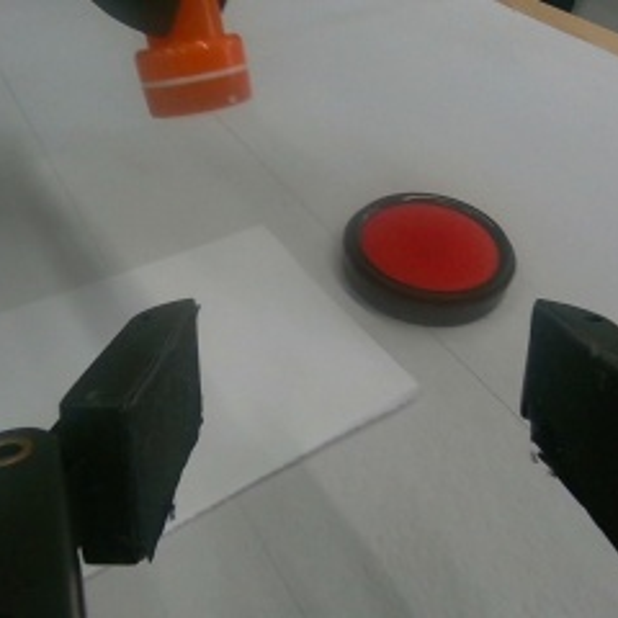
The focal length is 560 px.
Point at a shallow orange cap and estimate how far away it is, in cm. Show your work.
Location: (191, 63)
Opposite edges: (137, 67), (241, 46)
Span in pixels = sqrt((241 - 137)^2 + (67 - 46)^2) = 106 px
Physical span: about 2.4 cm
Depth = focal length * physical span / span in pixels = 560 * 2.4 / 106 = 12.7 cm
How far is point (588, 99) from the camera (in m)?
0.350
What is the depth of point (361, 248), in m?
0.221
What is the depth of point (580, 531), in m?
0.159
